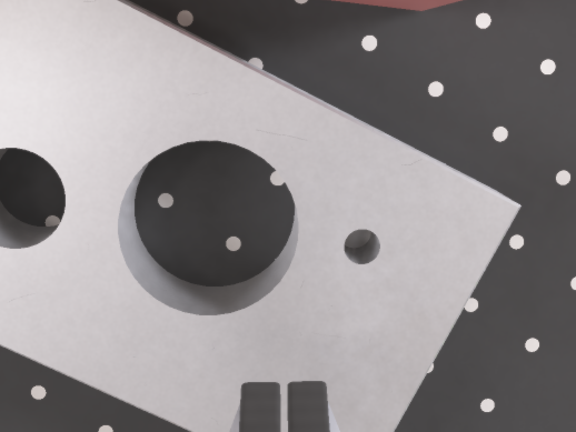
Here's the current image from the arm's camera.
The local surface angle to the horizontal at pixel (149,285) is 89 deg.
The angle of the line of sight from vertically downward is 13 deg.
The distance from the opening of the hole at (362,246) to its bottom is 1 cm.
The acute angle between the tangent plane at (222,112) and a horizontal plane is 0 deg.
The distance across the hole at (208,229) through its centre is 3 cm.
